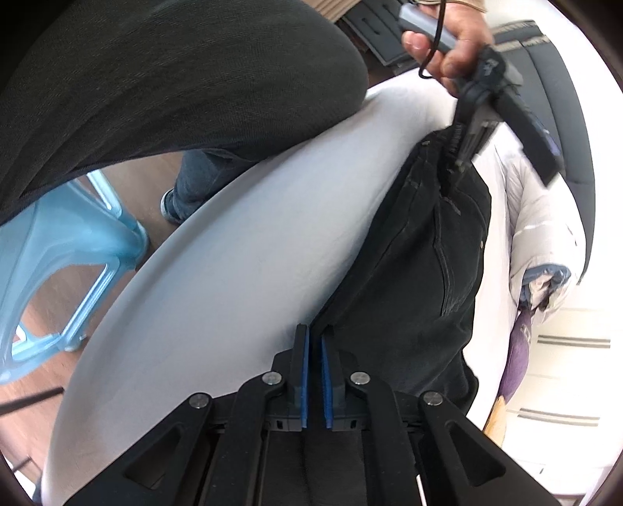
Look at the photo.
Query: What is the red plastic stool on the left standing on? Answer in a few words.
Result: The stool is light blue; it's on a wood-look floor.
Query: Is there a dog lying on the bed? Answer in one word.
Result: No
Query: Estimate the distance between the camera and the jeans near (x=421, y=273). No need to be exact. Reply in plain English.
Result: The camera is separated from the jeans near (x=421, y=273) by 144 millimeters.
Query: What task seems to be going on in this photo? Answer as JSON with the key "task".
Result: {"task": "folding or straightening a pair of trousers on a bed"}
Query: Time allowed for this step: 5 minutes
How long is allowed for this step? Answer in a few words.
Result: 5 minutes
